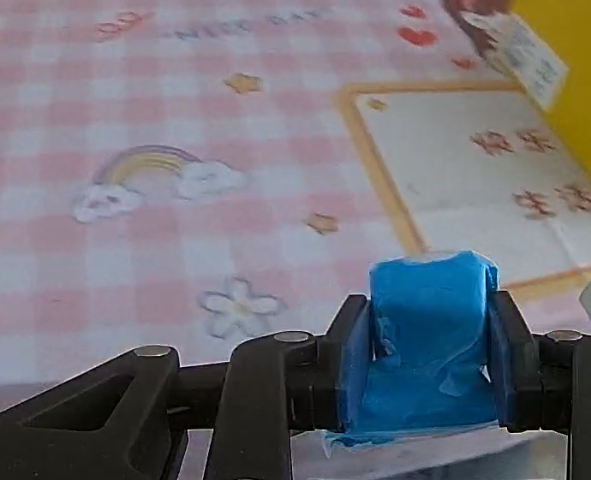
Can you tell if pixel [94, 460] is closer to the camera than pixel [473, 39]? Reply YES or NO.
YES
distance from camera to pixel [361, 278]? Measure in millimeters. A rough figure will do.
around 343mm
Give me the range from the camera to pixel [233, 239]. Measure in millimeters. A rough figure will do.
around 352mm
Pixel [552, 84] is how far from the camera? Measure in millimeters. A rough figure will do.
around 458mm
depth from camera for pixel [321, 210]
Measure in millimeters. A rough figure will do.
around 376mm
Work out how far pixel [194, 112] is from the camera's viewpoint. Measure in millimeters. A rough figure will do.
around 426mm
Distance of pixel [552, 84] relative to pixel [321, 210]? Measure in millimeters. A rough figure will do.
around 225mm
